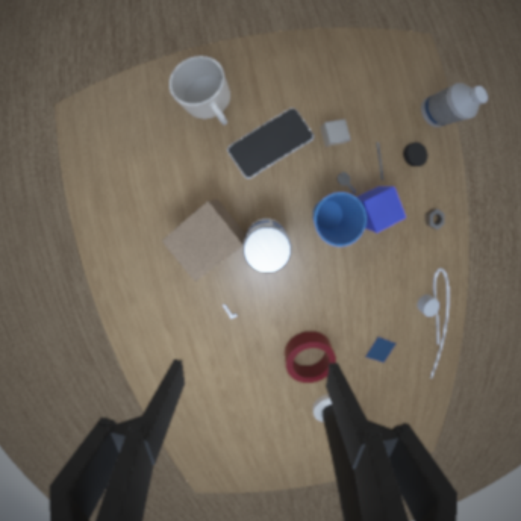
Question: From the tips of the fingers, how far is it to the box seen at 205,240?
A. 306 millimeters
B. 145 millimeters
Answer: A. 306 millimeters

Question: Work out how far the gripper fingertips are from the phone seen at 270,143.
A. 664 millimeters
B. 273 millimeters
C. 175 millimeters
D. 426 millimeters
Answer: D. 426 millimeters

Question: The key seen at 346,180 is how far from the camera?
A. 290 millimeters
B. 492 millimeters
C. 1425 millimeters
D. 838 millimeters
Answer: B. 492 millimeters

Question: Are the gripper fingertips closer than 960 millimeters to the cup seen at 340,218?
A. Yes
B. No
Answer: A. Yes

Question: does the gripper need to shift right to line up with the can seen at 267,246
A. No
B. Yes
Answer: B. Yes

Question: I need the offset from my fingertips to the block seen at 335,132 along my own left/right, up/down and forward/back axes.
A. 134 millimeters to the left, 217 millimeters up and 342 millimeters forward
B. 134 millimeters to the right, 217 millimeters down and 342 millimeters forward
C. 134 millimeters to the right, 217 millimeters up and 342 millimeters forward
D. 134 millimeters to the left, 217 millimeters down and 342 millimeters forward
Answer: C. 134 millimeters to the right, 217 millimeters up and 342 millimeters forward

Question: The key seen at 346,180, left of the hand or right of it?
A. left
B. right
Answer: B. right

